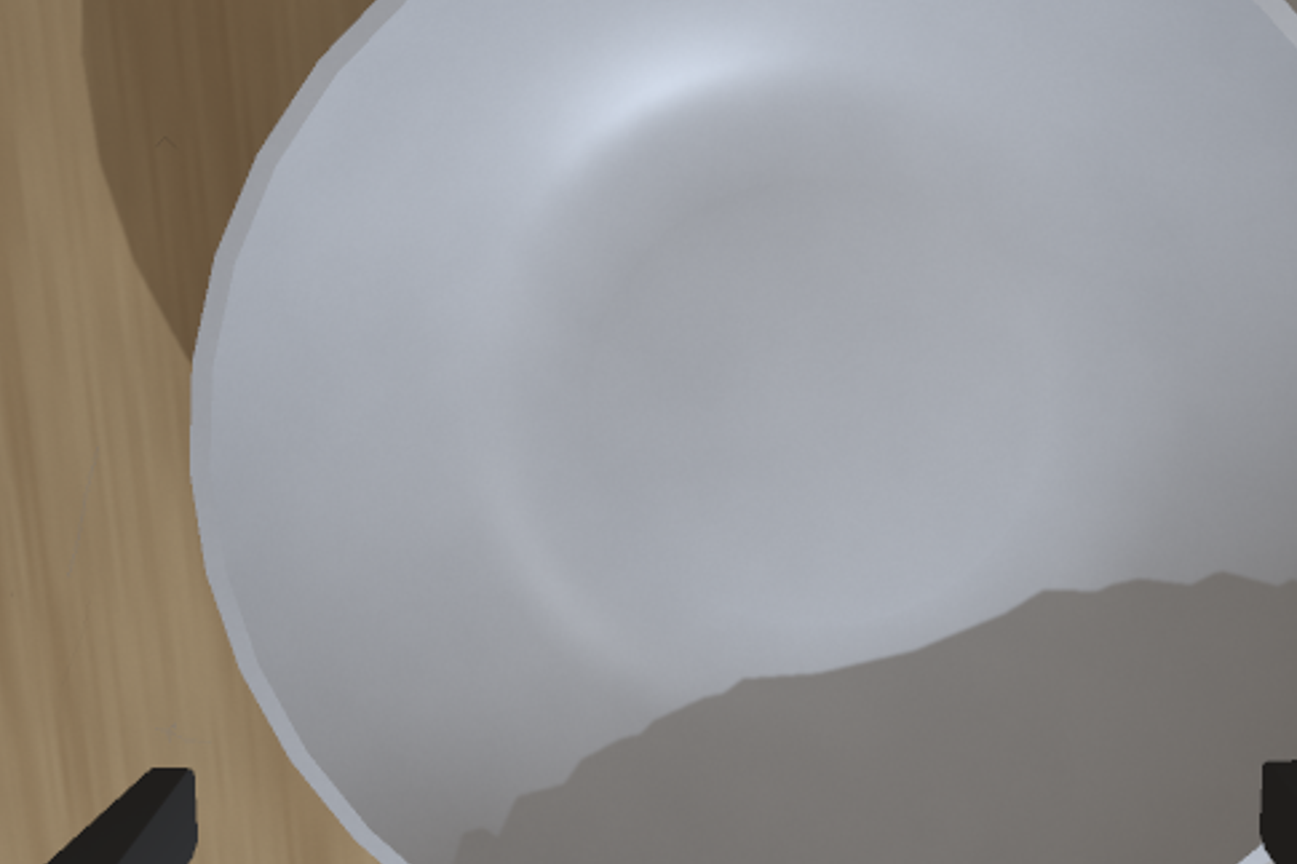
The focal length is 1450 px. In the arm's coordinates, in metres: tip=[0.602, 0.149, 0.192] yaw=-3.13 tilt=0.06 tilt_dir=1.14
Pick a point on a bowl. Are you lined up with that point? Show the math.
Bowl: pixel (824, 386)
Going straight down, the gripper lands at: (749, 411)
Gap right in the picture ≈ 0.013 m
Gap up in the picture ≈ 0.005 m
Picture right, in the arm's axes = (cos(yaw), sin(yaw)) = (cos(-3.13), sin(-3.13)) = (-1.000, -0.012)
Picture up, in the arm's axes = (-sin(yaw), cos(yaw)) = (0.012, -1.000)
Move = gap right × picture right + gap up × picture up = 0.013 × (-1.000, -0.012) + 0.005 × (0.012, -1.000) = (-0.013, -0.005) m
New position = tip + move = (0.602, 0.149) + (-0.013, -0.005) = (0.589, 0.144) m
Distance to move = √((-0.013)² + (-0.005)²) = 0.014 m
Lined up (within 0.02 m)? 0.014 < 0.02, so yes
